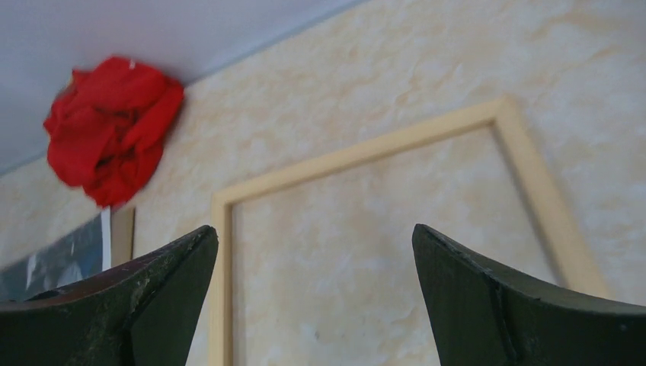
breadth of the red cloth at (110, 118)	0.18 metres
